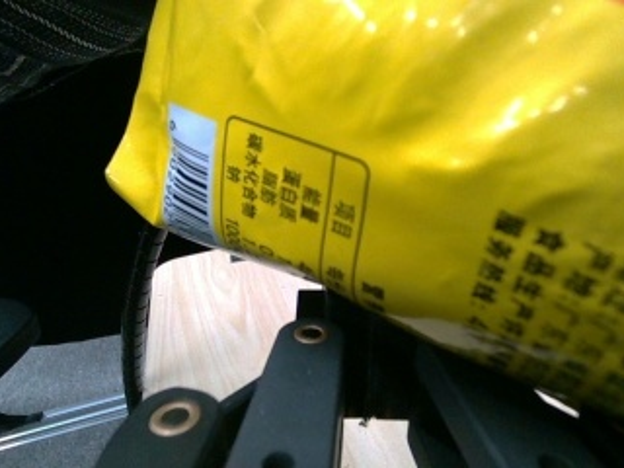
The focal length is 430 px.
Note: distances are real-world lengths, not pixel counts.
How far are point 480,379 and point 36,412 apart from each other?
1375 millimetres

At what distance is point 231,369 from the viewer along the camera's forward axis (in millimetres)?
275

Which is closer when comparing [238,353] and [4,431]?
[238,353]

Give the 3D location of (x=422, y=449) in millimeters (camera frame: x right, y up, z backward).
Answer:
(19, -37, -73)

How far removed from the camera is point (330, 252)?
0.062m

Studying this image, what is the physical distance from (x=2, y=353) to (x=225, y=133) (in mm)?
260

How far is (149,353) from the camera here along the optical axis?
0.298m

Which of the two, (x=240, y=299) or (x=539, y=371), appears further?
(x=240, y=299)

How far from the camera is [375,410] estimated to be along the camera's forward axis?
0.082 metres

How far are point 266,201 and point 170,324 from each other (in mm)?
290

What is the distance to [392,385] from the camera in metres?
0.081

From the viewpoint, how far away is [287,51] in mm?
57

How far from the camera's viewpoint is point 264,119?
6.0cm

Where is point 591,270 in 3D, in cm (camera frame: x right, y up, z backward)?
(3.1, -0.4, -4.6)

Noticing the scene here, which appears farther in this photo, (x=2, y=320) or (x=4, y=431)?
(x=4, y=431)

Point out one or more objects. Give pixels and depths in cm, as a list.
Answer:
- printed bag [488,147]: 4.7 cm

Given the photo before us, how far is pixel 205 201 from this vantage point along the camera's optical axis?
2.74 inches
